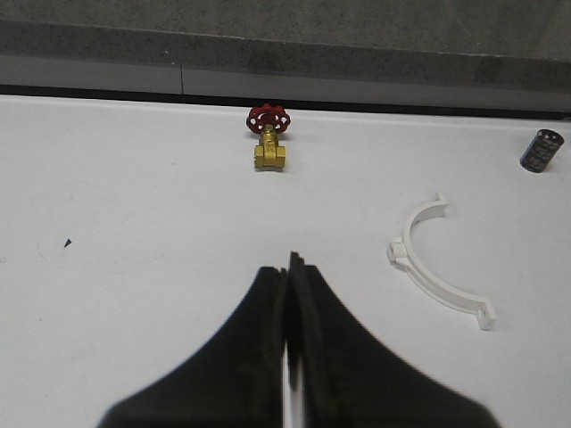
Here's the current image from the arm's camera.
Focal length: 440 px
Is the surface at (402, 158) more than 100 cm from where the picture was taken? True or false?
false
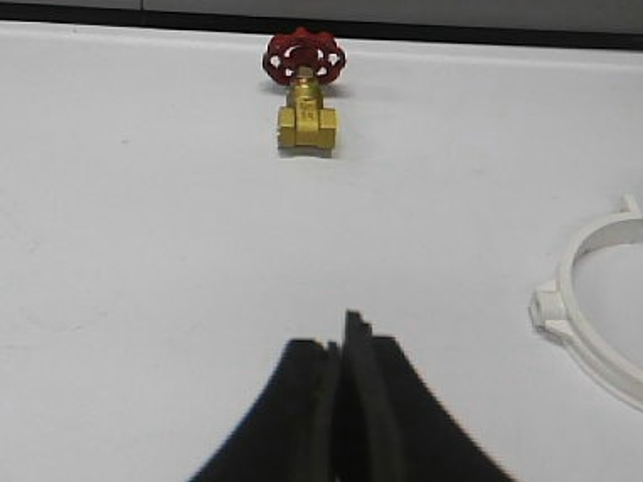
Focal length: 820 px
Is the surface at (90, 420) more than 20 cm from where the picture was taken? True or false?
true
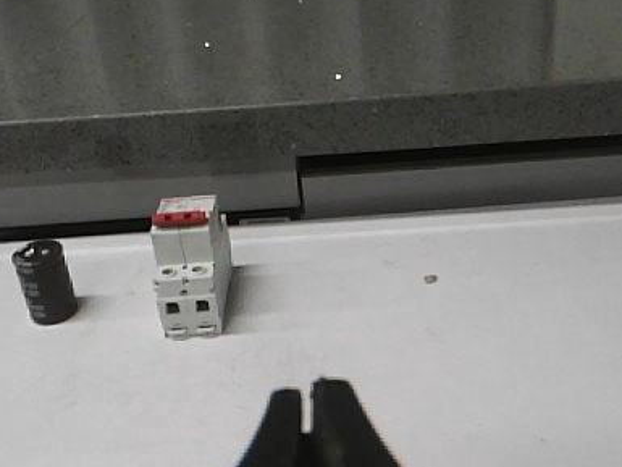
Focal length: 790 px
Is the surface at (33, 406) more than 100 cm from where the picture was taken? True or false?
false
